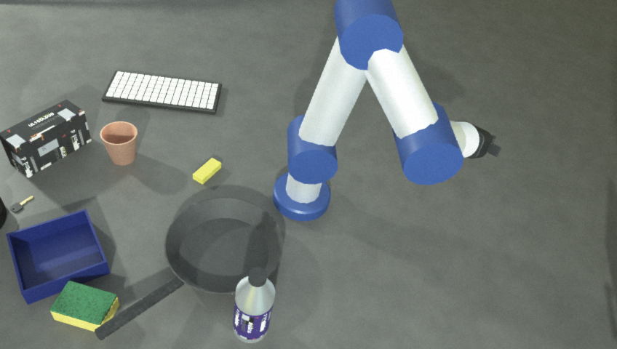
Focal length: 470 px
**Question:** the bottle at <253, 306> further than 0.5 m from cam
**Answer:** yes

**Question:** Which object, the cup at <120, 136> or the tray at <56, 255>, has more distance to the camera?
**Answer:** The cup is deeper.

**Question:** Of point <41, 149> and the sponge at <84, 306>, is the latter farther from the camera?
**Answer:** no

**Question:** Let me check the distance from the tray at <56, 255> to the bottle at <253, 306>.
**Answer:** It comes to 0.439 m.

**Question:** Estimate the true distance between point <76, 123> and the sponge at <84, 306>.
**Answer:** Roughly 0.457 m.

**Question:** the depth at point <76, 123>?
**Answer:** The camera is 1.085 m from point <76, 123>.

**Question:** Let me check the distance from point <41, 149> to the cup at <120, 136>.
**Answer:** roughly 0.168 m

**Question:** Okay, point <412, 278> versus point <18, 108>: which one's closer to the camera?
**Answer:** Pretty sure it's point <412, 278>.

